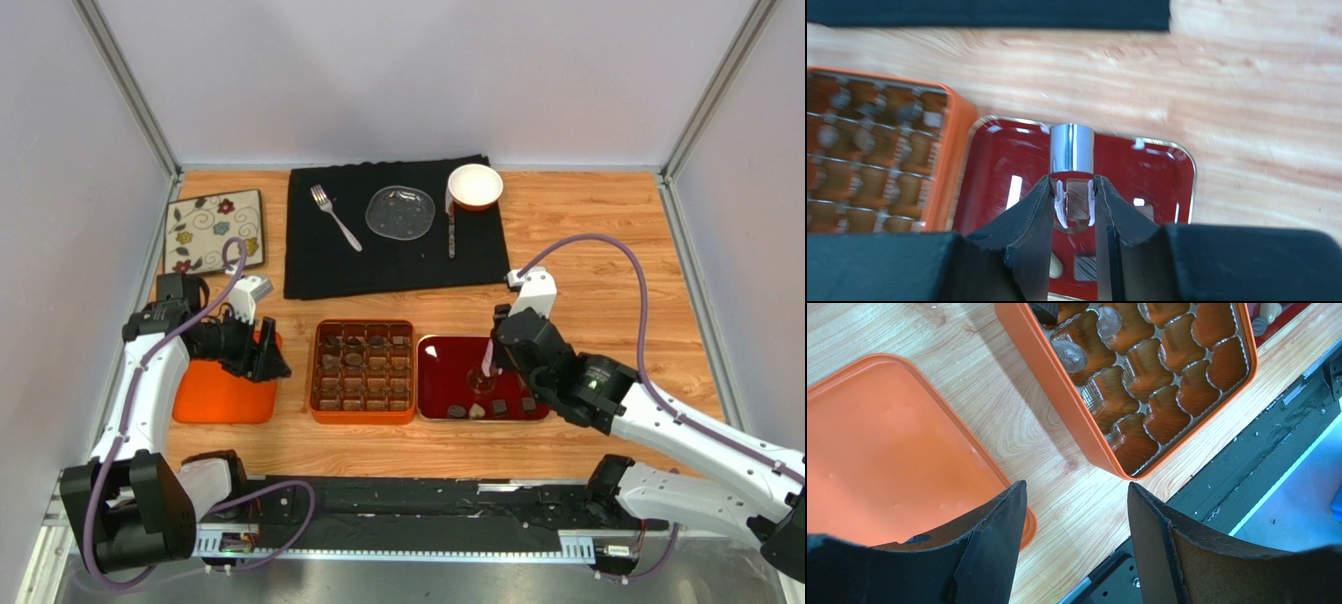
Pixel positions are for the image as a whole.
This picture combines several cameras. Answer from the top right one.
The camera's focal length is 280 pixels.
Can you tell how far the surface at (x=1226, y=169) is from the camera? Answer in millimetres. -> 295
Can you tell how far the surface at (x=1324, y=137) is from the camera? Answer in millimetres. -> 293
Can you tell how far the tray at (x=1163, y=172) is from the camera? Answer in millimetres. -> 297
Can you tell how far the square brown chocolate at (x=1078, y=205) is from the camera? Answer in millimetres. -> 131
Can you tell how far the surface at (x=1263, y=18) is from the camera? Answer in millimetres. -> 320
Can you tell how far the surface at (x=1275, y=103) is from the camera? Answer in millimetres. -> 303
